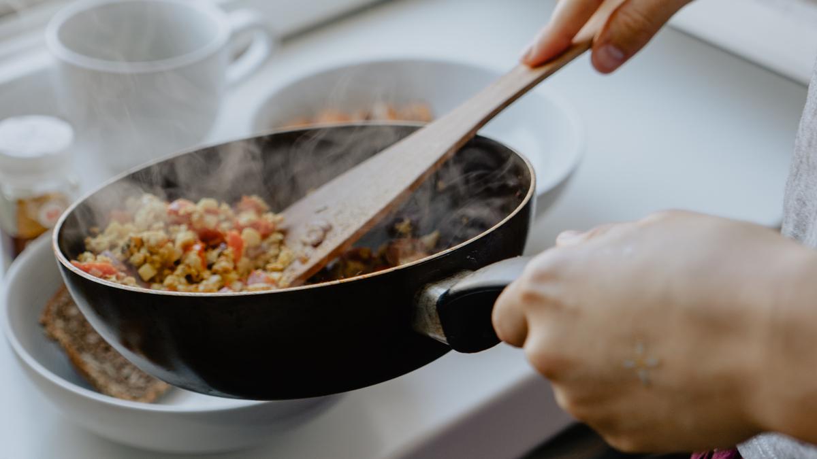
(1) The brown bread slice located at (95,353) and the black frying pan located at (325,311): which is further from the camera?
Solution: brown bread slice
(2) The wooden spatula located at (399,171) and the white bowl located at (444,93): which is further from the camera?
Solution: white bowl
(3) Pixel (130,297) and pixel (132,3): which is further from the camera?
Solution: pixel (132,3)
